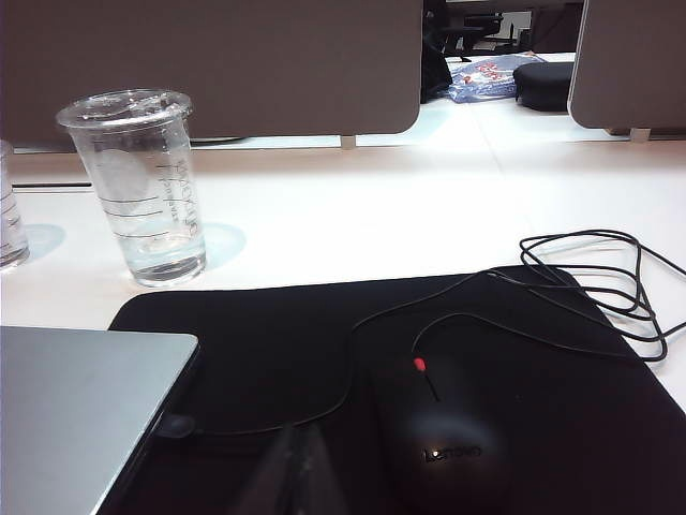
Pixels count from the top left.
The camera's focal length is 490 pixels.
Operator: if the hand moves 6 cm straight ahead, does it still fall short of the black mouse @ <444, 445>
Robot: yep
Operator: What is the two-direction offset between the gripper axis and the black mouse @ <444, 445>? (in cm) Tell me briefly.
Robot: Go 5.1 cm right and 11.1 cm down.
